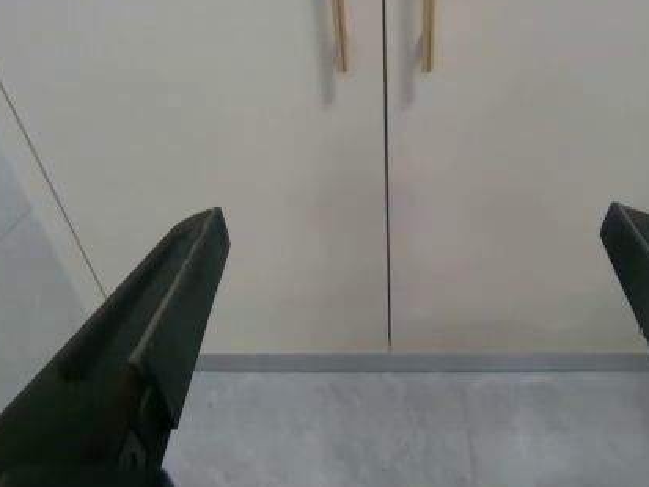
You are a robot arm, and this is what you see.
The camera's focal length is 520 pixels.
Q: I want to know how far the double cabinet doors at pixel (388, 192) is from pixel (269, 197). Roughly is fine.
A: Approximately 14 cm.
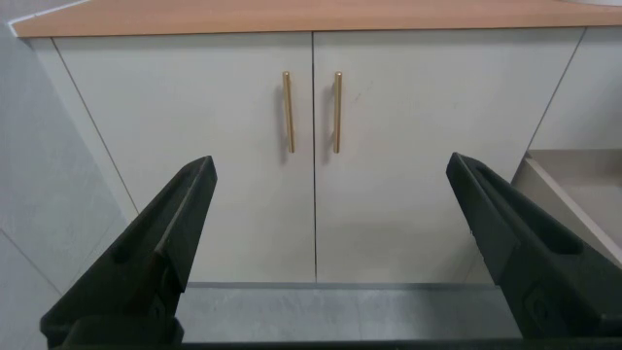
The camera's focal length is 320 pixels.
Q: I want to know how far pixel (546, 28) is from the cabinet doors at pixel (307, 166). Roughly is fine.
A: Approximately 43 cm.
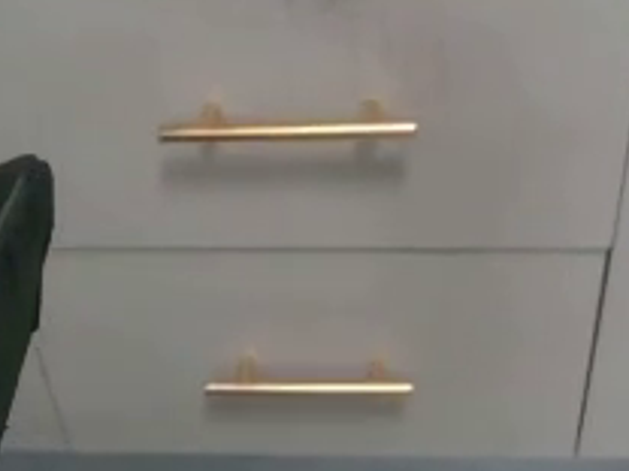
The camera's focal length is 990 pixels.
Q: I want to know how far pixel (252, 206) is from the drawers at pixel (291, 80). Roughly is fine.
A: Approximately 10 cm.
